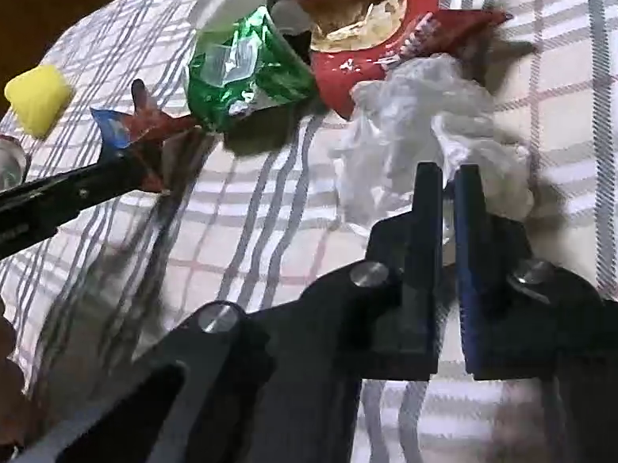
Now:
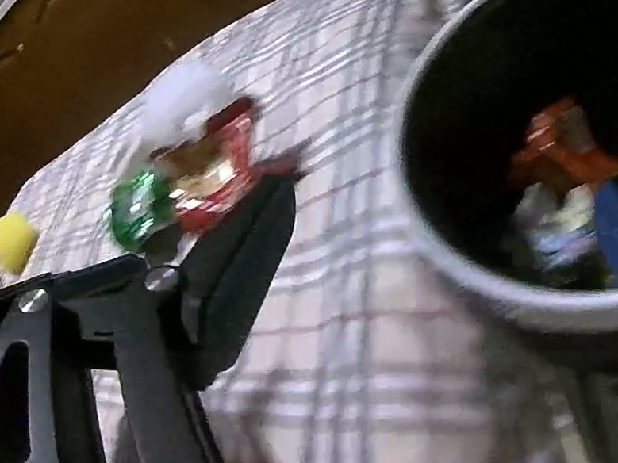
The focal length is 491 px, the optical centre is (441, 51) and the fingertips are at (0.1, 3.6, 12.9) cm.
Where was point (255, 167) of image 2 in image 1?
[452, 14]
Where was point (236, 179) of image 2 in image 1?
[413, 26]
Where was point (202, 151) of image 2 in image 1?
out of view
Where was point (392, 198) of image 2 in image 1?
out of view
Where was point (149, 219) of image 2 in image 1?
[254, 89]
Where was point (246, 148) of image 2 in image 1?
out of view
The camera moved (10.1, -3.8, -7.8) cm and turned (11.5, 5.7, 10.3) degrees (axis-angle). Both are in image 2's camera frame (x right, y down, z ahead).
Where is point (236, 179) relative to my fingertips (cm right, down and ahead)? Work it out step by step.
In image 1: (413, 26)
Lens distortion: too large to triangulate
Estimated depth ≈ 26.0 cm
Right of the camera ≈ -11.8 cm
Down from the camera ≈ 7.4 cm
From the fingertips = (right, down, depth) - fingertips = (-11.8, 7.4, 26.0) - (0.1, 3.6, 12.9) = (-11.9, 3.8, 13.1) cm
Is that point where the fingertips would close? no
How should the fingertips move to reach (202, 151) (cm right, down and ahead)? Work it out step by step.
In image 1: out of view, so can't triangulate
Estimated depth ≈ 27.7 cm
Right of the camera ≈ -15.0 cm
Down from the camera ≈ 6.3 cm
From the fingertips = (right, down, depth) - fingertips = (-15.0, 6.3, 27.7) - (0.1, 3.6, 12.9) = (-15.1, 2.7, 14.8) cm
Is that point where the fingertips would close? no
